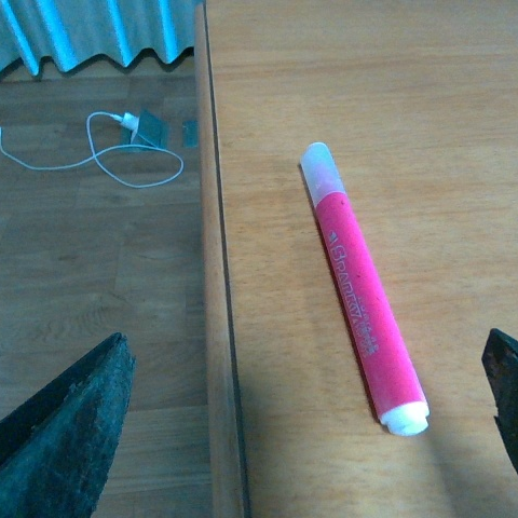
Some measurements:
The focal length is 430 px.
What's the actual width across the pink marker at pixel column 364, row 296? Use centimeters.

1.6cm, roughly.

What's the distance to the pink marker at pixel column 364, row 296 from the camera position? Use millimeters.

That's 157mm.

